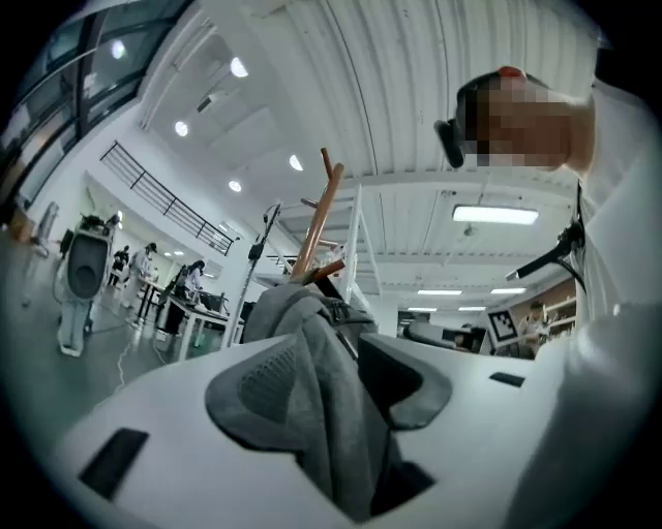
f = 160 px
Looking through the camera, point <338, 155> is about 158 cm away.
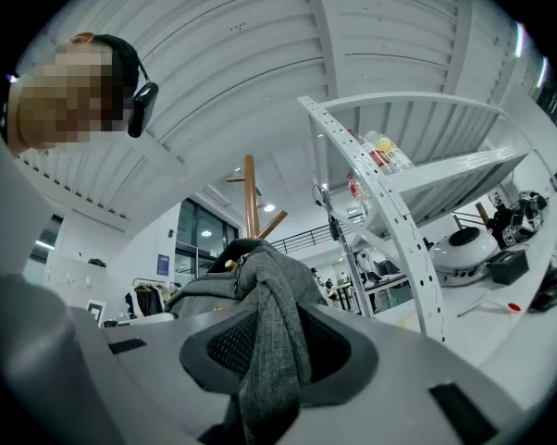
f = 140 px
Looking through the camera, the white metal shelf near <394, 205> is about 24 cm away.
